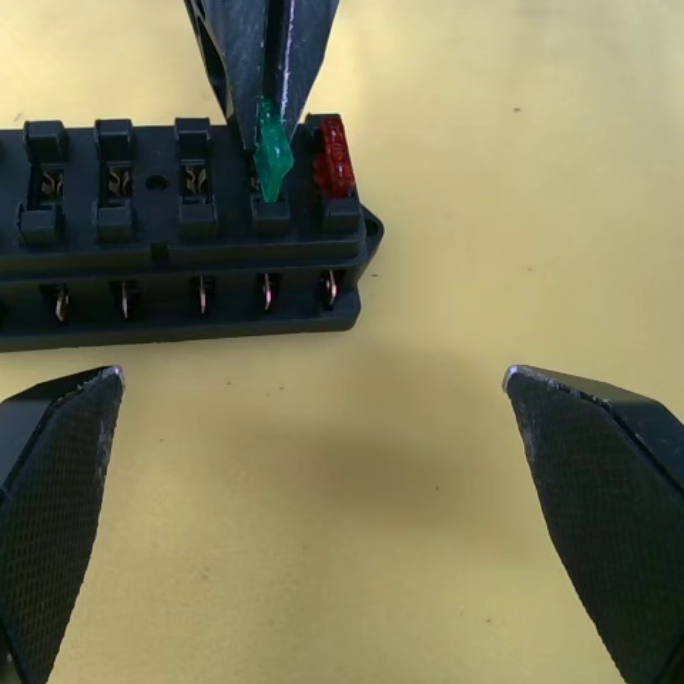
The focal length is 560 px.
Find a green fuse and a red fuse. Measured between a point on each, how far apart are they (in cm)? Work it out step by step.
Green fuse: pixel (272, 157), depth ≈ 11.3 cm
Red fuse: pixel (334, 167), depth ≈ 12.4 cm
Difference in the image plane ≈ 1.4 cm
Depth difference = 12.4 - 11.3 = 1.1 cm
Distance = √(difference in the image plane² + depth difference²) = √(1.4² + 1.1²) = 1.8 cm
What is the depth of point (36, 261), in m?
0.119
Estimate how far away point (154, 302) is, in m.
0.135
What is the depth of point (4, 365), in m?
0.135
